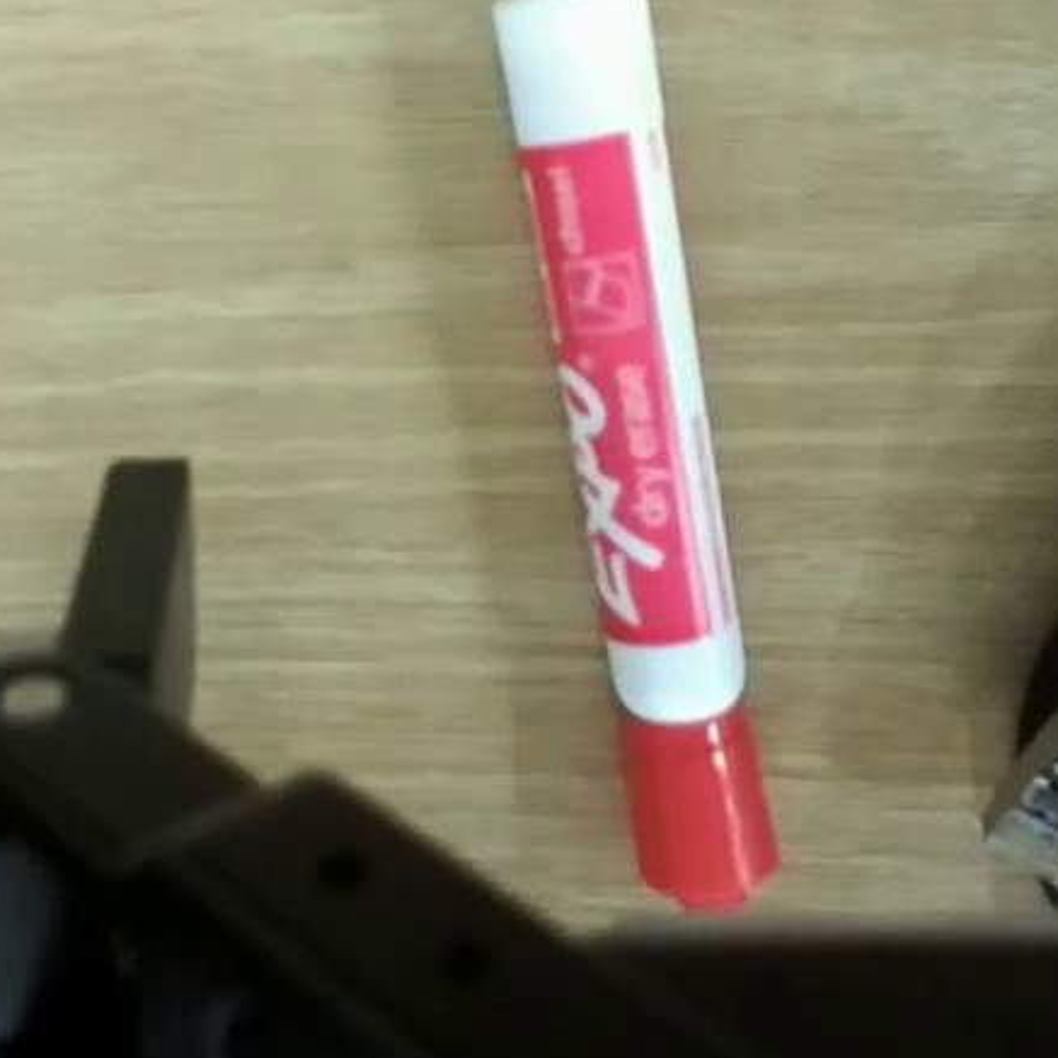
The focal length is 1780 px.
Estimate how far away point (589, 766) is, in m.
0.24
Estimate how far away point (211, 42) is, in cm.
22.3
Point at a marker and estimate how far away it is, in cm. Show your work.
Pixel: (579, 69)
Edges: (571, 459), (707, 436)
Size in pixels = sqrt((707 - 571)**2 + (459 - 436)**2) = 138 px
True size ~ 1.7 cm
Depth = focal length * true size / size in pixels = 1780 * 1.7 / 138 = 21.9 cm
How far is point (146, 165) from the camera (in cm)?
22.6
